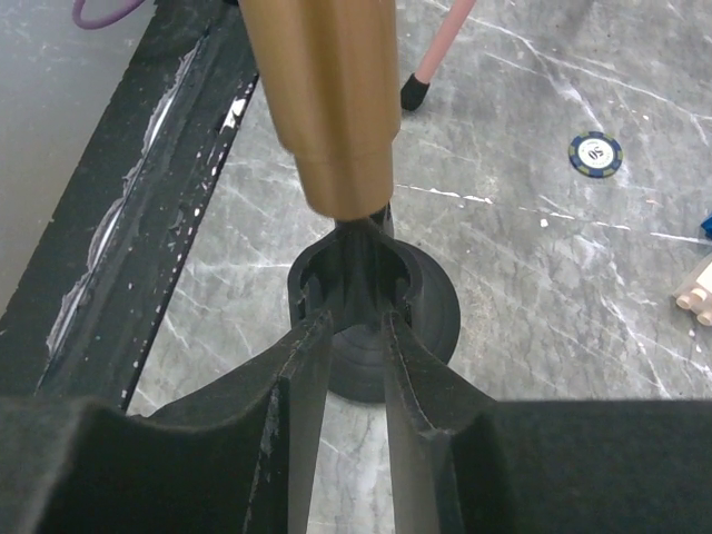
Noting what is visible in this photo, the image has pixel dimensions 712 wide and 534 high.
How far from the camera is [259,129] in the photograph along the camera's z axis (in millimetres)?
404

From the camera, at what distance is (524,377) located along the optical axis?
1.036 ft

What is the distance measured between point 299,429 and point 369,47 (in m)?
0.084

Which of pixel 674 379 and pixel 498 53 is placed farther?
pixel 498 53

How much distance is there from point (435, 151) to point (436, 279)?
11.1 cm

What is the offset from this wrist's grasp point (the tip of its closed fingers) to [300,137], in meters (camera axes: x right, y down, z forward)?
(-0.011, -0.047, -0.040)

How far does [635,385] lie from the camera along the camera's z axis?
30.7 cm

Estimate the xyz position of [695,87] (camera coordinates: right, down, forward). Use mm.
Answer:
(276, -146, 379)

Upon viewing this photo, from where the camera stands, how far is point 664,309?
1.056 ft

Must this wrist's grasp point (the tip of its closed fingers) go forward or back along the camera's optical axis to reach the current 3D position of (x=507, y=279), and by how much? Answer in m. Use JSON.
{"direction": "forward", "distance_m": 0.190}

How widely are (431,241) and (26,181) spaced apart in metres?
0.335

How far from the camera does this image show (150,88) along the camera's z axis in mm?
423

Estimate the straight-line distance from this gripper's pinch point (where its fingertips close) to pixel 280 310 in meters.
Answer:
0.206

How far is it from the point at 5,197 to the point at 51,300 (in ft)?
0.358

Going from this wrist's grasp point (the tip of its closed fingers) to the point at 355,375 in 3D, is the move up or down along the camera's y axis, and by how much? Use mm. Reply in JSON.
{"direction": "down", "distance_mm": 52}

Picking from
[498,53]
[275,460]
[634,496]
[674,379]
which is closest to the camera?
[634,496]

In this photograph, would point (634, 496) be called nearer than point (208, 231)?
Yes

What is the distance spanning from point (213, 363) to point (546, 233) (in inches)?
10.10

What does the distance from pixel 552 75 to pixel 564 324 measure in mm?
213

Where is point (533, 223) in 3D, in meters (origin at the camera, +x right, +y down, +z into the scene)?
(0.131, -0.033, 0.353)

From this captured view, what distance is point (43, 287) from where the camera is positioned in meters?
0.367

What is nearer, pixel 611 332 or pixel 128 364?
pixel 611 332

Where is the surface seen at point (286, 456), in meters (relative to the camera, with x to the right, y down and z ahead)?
(-0.014, 0.038, 0.097)

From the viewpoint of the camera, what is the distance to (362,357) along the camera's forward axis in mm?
312

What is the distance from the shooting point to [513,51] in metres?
0.408

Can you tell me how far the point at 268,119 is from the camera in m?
0.406

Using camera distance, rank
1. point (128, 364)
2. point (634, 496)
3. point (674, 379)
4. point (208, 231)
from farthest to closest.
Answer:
point (208, 231), point (128, 364), point (674, 379), point (634, 496)
